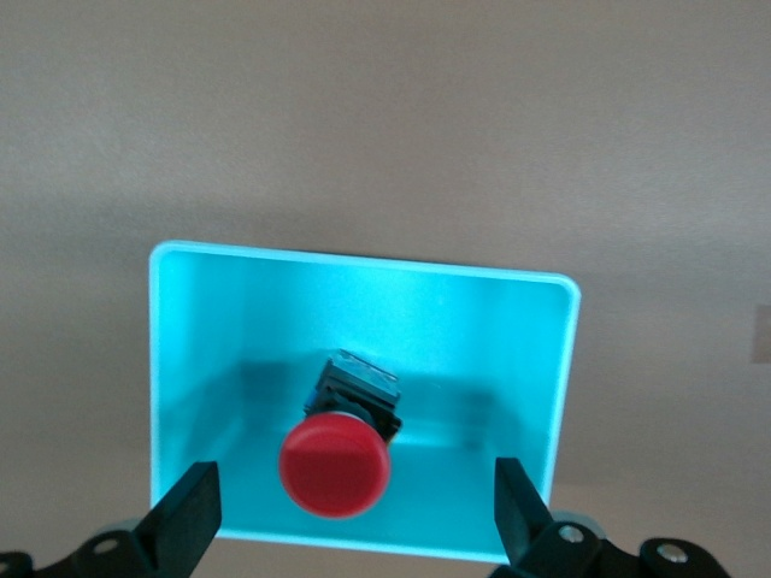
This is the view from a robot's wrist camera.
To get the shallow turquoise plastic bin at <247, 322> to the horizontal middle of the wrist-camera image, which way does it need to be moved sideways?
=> right
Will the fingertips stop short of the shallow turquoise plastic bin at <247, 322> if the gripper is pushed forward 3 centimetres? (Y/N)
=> Y
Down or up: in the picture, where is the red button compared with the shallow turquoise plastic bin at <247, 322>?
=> down
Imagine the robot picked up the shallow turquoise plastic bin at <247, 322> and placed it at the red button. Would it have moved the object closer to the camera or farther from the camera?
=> closer
